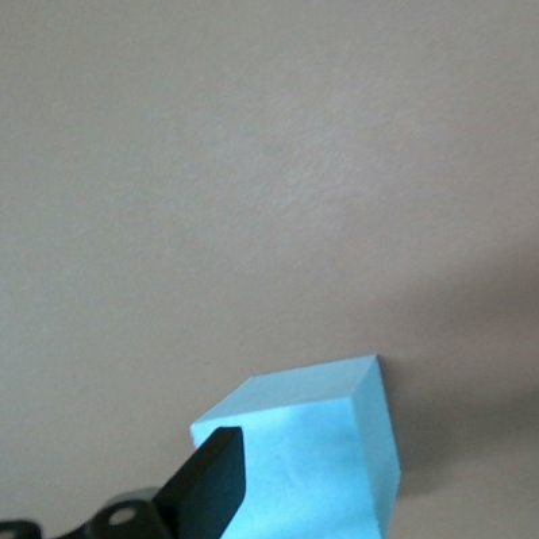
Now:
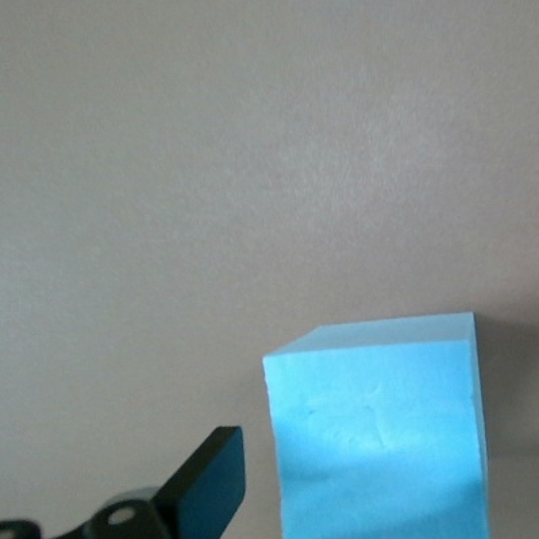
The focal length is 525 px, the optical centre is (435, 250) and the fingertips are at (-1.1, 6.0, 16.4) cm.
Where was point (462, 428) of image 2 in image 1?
[353, 468]
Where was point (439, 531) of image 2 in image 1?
out of view
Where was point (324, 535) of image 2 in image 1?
out of view
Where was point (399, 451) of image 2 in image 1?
[306, 487]
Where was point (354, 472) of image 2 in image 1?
[272, 507]
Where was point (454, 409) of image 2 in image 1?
[346, 452]
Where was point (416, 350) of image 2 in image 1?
[312, 408]
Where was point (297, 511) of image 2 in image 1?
out of view
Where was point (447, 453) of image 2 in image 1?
[344, 485]
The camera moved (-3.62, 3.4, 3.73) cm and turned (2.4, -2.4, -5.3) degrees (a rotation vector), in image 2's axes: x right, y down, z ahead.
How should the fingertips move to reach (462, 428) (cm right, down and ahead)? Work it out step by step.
Same point in image 1: (353, 468)
Lens distortion: small
Without the rotation = (353, 468) rotated by (-2.4, 2.4, 5.3) degrees = (353, 485)
Shift in x = 353 − 462 = -109 px
Pixels from centre = 353 − 435 = -82 px
Depth = (focal length × move right − pixels from centre × move ahead) / shift = (525 × (-3.62) − (-82) × 3.73) / (-109) = (-1900.5 − (-305.86)) / (-109) = -1594.64 / (-109) = 14.6 cm
Right of the camera = (x − centre x) × depth / focal length = (462 − 435) × 14.6 / 525 = 0.8 cm
Down from the camera = (y − centre y) × depth / focal length = (428 − 250) × 14.6 / 525 = 5.0 cm
Offset = (right, down, depth) − fingertips = (0.8, 5.0, 14.6) − (-1.1, 6.0, 16.4) = (1.9, -1.0, -1.8) cm
Would the fingertips close on that exact spot? maybe
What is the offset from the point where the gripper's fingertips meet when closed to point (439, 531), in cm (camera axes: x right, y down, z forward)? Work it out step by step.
Same point in image 1: out of view, so can't triangulate
Estimated depth ≈ 14.4 cm
Right of the camera = (x − centre x) × depth / focal length = (439 − 435) × 14.4 / 525 = 0.1 cm
Down from the camera = (y − centre y) × depth / focal length = (531 − 250) × 14.4 / 525 = 7.7 cm
Offset = (right, down, depth) − fingertips = (0.1, 7.7, 14.4) − (-1.1, 6.0, 16.4) = (1.2, 1.7, -2.0) cm
Would the fingertips close on that exact spot? maybe
